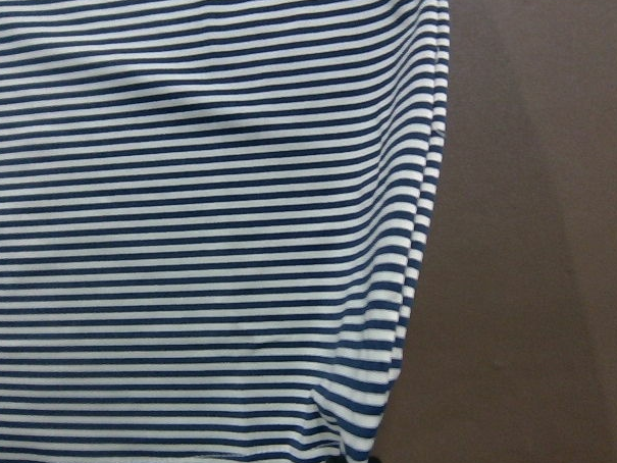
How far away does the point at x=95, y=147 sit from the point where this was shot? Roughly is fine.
about 23 cm
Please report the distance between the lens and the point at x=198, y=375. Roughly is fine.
about 21 cm
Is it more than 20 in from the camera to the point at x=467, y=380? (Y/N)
N
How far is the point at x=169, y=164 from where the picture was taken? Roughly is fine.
about 22 cm
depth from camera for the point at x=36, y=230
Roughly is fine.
about 23 cm
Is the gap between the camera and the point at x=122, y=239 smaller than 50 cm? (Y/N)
Y
